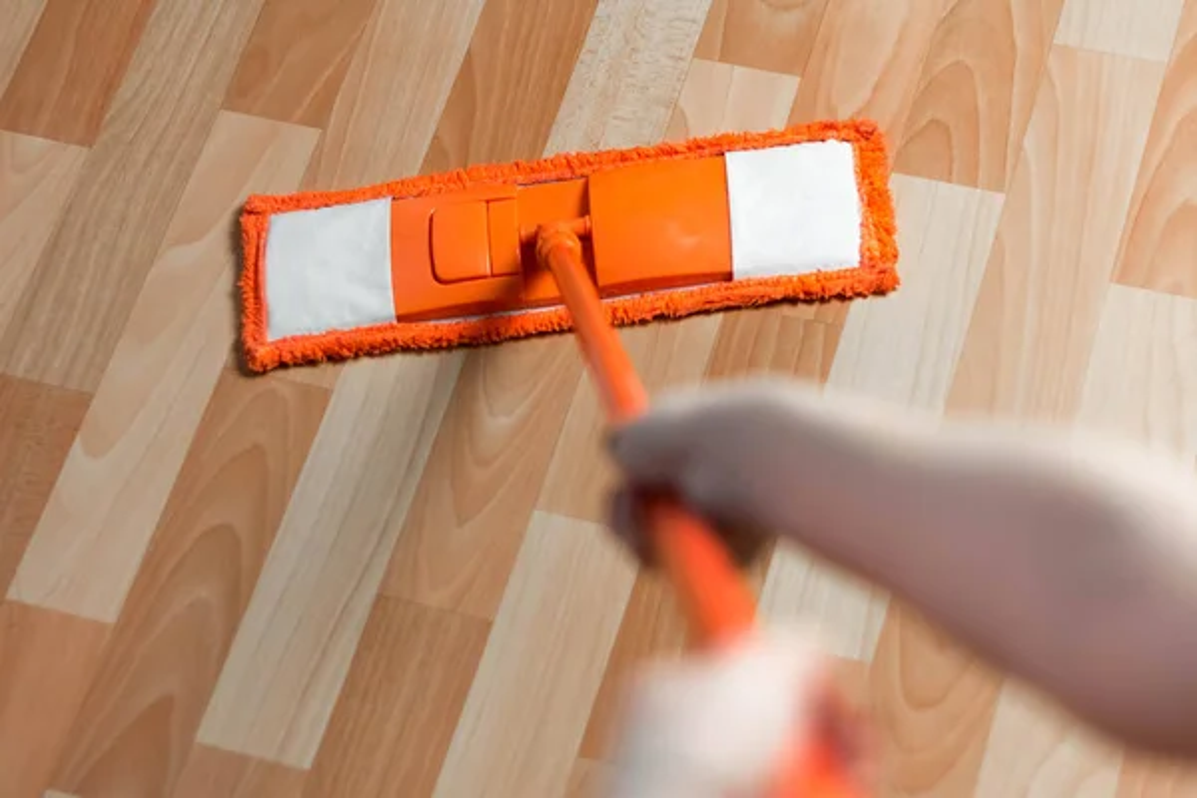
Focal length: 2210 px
Input: What's the camera depth reading for the orange mop cloth? Reply in plain English.
Output: Relative to the camera, the orange mop cloth sits at a depth of 1.41 m.
Input: Please tell me whether pixel (1130,527) or pixel (781,104) is farther from the camera. Reply in plain English.
Output: When pixel (1130,527) and pixel (781,104) are compared by camera distance, the farther is pixel (781,104).
Input: How far off is pixel (1092,607) from whoever took this picture? Reply in plain English.
Output: The z-distance from the camera to pixel (1092,607) is 0.85 m.
Input: From this vantage point, how far off is pixel (856,272)? Reply in plain English.
Output: Relative to the camera, pixel (856,272) sits at a depth of 1.41 m.
Input: If you stretched a string from pixel (856,272) straight to the orange mop cloth located at (625,218), how long would it be? Reply in plain English.
Output: The distance of pixel (856,272) from the orange mop cloth located at (625,218) is about 0.15 m.
